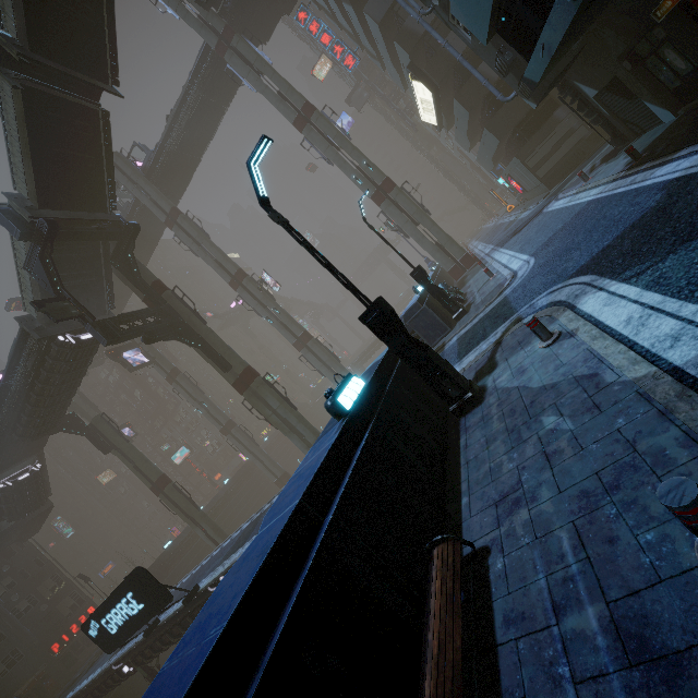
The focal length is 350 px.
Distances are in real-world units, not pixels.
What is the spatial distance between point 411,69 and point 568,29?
74.1ft

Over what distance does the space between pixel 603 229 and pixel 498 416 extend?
6.77 meters

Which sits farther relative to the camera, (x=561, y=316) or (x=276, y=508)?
(x=561, y=316)

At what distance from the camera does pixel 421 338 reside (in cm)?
1567

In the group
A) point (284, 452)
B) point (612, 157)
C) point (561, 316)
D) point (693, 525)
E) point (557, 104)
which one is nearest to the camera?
point (693, 525)

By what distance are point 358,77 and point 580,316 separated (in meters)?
61.9

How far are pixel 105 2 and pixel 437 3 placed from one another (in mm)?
18071

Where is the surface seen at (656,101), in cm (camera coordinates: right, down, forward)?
(1060, -853, 1205)

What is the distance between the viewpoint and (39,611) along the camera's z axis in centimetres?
3712

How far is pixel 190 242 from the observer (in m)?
35.4

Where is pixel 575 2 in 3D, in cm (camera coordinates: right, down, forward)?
(434, -664, 669)

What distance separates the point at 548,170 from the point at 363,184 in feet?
44.8

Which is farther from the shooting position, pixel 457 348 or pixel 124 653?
pixel 124 653

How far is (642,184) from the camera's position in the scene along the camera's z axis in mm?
9492

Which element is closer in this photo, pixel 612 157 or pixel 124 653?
pixel 612 157

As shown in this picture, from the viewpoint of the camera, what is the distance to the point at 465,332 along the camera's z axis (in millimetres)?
13016

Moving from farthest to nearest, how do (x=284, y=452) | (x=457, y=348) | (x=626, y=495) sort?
(x=284, y=452) → (x=457, y=348) → (x=626, y=495)

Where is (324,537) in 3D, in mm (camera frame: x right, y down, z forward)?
(-245, 1880, 3488)

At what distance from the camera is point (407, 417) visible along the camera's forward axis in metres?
6.53

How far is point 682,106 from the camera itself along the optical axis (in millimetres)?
11797

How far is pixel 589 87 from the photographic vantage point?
1420cm

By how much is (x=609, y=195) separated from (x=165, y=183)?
4044cm

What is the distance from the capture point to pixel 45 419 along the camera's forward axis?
27.0 m
